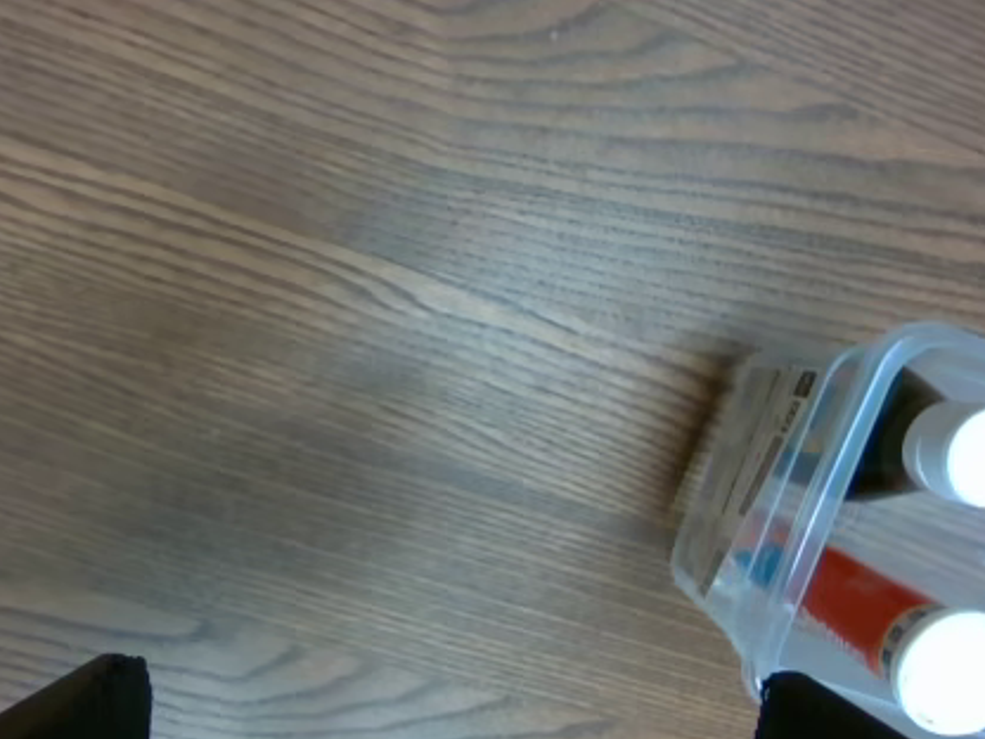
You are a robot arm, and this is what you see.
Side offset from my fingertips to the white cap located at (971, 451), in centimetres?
right by 14.8 cm
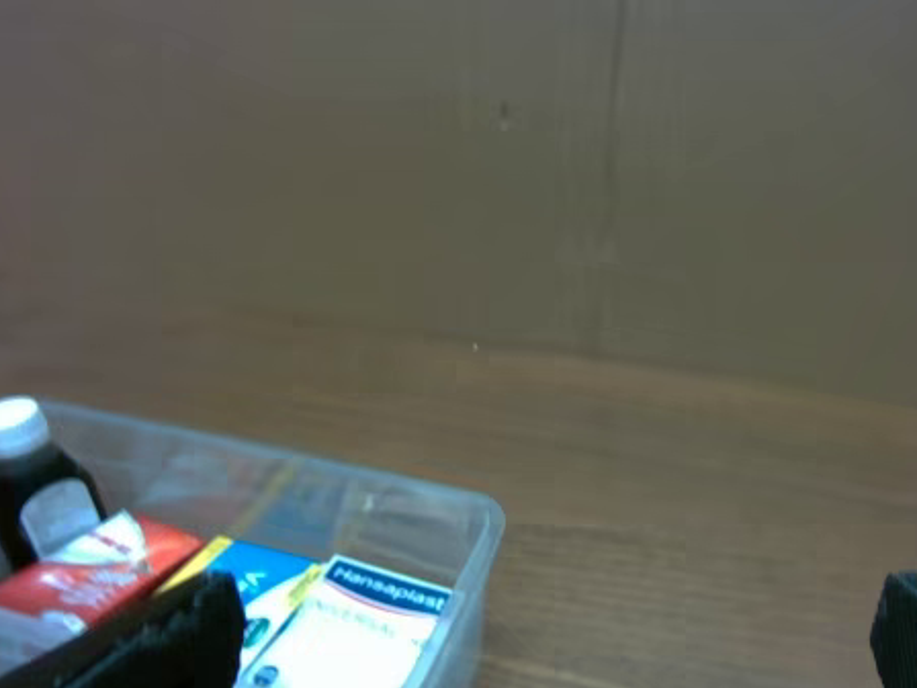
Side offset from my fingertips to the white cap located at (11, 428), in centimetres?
left by 29.3 cm
